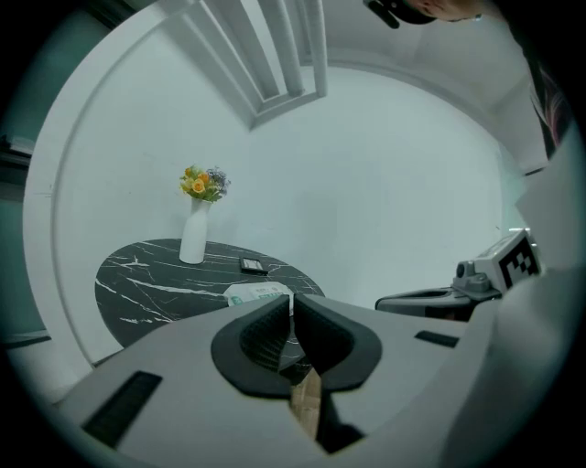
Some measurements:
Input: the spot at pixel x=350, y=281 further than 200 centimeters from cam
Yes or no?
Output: no
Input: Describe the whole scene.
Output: A wide-angle view looks past a gripper with black jaws toward a dark, marble-patterned table against a pale wall. On the table are a white vase of colorful flowers, a small dark item and a pale item with greenish markings. Pale slats or bars show at the top, and part of a person is visible in the upper right corner.
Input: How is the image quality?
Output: Fisheye distortion, dark corners, slightly soft
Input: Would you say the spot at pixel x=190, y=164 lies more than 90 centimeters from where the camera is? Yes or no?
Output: no
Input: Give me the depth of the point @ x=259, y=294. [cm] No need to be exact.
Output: 30 centimeters
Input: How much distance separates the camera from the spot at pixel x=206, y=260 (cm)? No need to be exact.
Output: 50 centimeters
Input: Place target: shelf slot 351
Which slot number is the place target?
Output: Slot 351
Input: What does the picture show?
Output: It shows a gripper in front of a black marble-patterned table with a white vase of flowers on it.
